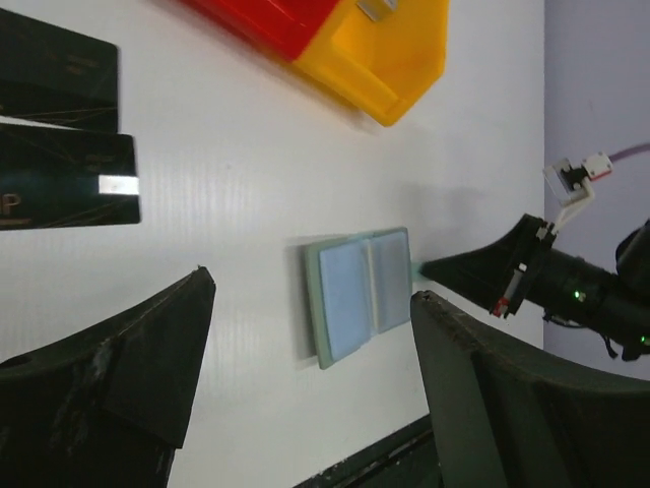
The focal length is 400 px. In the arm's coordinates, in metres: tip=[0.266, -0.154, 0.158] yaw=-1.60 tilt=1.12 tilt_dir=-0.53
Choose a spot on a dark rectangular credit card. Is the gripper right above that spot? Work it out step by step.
Dark rectangular credit card: pixel (64, 178)
Spot straight below the gripper: (158, 283)
Offset right in the picture ≈ -0.053 m
Offset up in the picture ≈ 0.059 m
Picture right, in the arm's axes = (cos(yaw), sin(yaw)) = (cos(-1.60), sin(-1.60)) = (-0.029, -1.000)
Picture up, in the arm's axes = (-sin(yaw), cos(yaw)) = (1.000, -0.029)
Move = offset right · picture right + offset up · picture up = -0.053 · (-0.029, -1.000) + 0.059 · (1.000, -0.029) = (0.061, 0.051) m
Goal = tip + move = (0.266, -0.154) + (0.061, 0.051) = (0.327, -0.103) m
Length of the move = √(0.061² + 0.051²) = 0.080 m
Lined up (within 0.02 m)? 0.080 ≥ 0.02, so no
